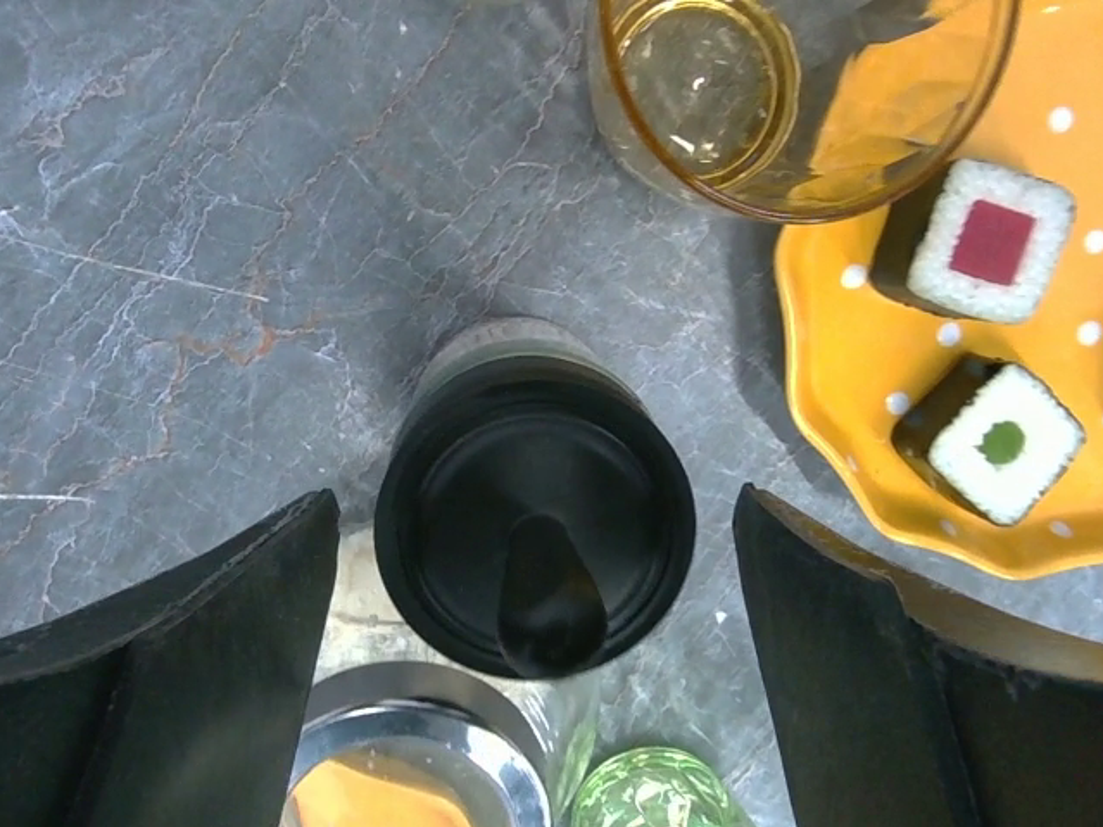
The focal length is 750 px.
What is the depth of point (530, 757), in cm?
16.1
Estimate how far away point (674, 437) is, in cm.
25.3
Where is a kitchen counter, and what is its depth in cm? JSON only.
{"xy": [149, 208], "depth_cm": 22.4}
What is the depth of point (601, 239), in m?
0.236
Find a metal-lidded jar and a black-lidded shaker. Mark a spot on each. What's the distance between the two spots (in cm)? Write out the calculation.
Metal-lidded jar: at (408, 758), depth ≈ 15.5 cm
Black-lidded shaker: at (535, 520), depth ≈ 13.5 cm
Offset in the image plane ≈ 5.9 cm
Depth offset = 15.5 − 13.5 = 2.0 cm
Total distance = √(offset in the image plane² + depth offset²) = √(5.9² + 2.0²) = 6.2 cm
